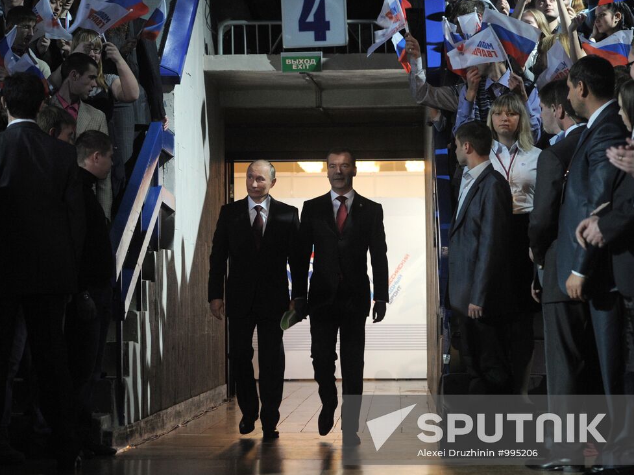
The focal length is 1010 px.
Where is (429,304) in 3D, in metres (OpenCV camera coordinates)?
(1.13, 0.67, 10.22)

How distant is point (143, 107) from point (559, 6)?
294 cm

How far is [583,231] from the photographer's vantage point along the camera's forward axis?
154 inches

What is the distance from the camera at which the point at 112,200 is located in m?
6.27

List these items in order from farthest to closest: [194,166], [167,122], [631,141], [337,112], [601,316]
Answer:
[337,112], [194,166], [167,122], [601,316], [631,141]

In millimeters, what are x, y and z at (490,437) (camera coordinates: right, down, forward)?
(903, 1041, 5293)

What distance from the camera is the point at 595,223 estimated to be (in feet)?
12.6

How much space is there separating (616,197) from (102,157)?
2602mm

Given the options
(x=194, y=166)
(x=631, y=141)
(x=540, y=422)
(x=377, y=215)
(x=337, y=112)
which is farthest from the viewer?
(x=337, y=112)

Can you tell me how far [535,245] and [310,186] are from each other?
924cm

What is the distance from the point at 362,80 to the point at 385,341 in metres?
3.70

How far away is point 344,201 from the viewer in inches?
248

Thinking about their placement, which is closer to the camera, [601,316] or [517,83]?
[601,316]

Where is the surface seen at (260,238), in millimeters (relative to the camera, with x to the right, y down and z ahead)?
(-363, 4, 6518)

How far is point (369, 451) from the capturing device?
5340 mm

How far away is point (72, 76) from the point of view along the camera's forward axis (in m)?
5.65

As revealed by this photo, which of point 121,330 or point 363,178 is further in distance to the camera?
point 363,178

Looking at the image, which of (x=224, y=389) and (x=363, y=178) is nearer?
(x=224, y=389)

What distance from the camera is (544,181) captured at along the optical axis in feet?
14.2

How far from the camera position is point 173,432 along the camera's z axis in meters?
7.17

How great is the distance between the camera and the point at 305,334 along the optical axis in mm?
12837

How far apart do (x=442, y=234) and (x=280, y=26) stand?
5.51 m

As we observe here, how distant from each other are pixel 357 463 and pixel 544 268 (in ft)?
4.12
